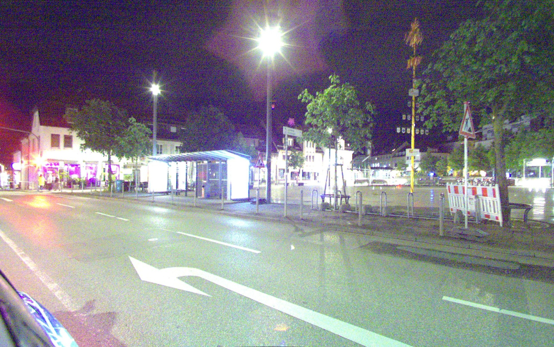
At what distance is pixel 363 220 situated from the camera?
793 centimetres

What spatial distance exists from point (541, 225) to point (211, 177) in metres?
15.1

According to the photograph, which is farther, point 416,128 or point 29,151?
point 29,151

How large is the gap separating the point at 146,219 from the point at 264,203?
5.89m

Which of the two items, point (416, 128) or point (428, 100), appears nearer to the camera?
point (428, 100)

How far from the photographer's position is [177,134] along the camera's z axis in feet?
138

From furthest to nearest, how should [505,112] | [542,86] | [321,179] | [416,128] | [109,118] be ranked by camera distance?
[321,179] > [109,118] > [416,128] > [505,112] > [542,86]

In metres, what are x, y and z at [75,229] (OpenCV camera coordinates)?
(-5.42, 1.51, 7.90)

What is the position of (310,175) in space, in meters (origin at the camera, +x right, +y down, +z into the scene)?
(8.38, 0.60, 63.06)

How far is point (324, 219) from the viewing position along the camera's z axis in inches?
369

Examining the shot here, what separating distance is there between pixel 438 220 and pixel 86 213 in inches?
497

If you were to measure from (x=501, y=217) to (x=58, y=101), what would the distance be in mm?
43941

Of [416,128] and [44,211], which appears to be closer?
[44,211]

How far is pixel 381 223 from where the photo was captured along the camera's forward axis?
8394 millimetres

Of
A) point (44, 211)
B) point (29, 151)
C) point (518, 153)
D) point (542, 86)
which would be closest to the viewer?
point (542, 86)

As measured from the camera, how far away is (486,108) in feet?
26.3

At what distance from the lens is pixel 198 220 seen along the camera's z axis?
9.56 metres

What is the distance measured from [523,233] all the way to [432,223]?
1984mm

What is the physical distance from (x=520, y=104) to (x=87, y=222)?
13.5 meters

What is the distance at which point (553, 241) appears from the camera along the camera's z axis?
19.5 ft

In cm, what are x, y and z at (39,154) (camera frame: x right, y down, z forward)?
(-2760, -206, 3405)

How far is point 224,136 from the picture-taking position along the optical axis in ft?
105

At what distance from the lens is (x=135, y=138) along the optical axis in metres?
24.3
